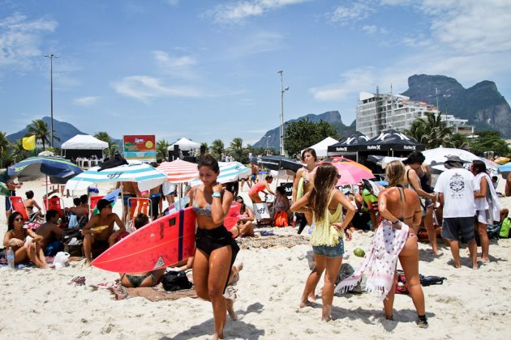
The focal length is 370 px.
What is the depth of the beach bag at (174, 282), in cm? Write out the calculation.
Edge pixels: (161, 282), (191, 282)
Real span ≈ 39.0 cm
Span in the image = 191 − 161 = 30 px
Distance from the camera = focal length × real span / span in the image = 370 × 39.0 / 30 = 481.0 cm
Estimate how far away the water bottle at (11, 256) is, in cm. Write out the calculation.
Edge pixels: (9, 247), (11, 268)
Real span ≈ 32.7 cm
Span in the image = √((11 − 9)² + (268 − 247)²) = 21 px
Distance from the camera = focal length × real span / span in the image = 370 × 32.7 / 21 = 576.1 cm
